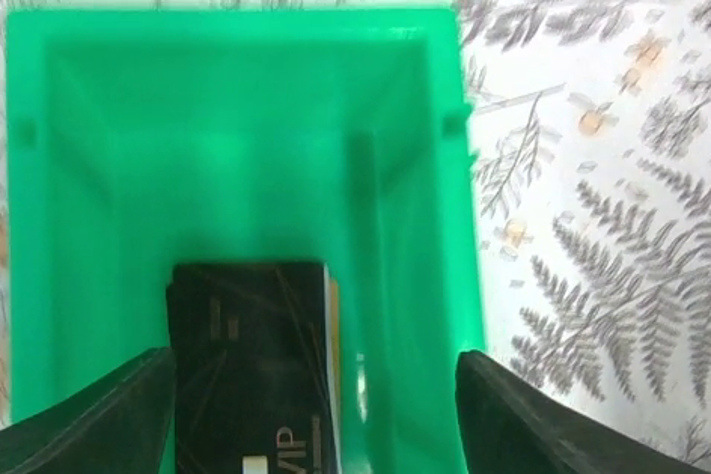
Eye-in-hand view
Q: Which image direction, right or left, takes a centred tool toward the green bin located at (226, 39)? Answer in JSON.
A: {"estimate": "left"}
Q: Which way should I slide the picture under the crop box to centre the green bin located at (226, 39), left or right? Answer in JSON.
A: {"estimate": "right"}
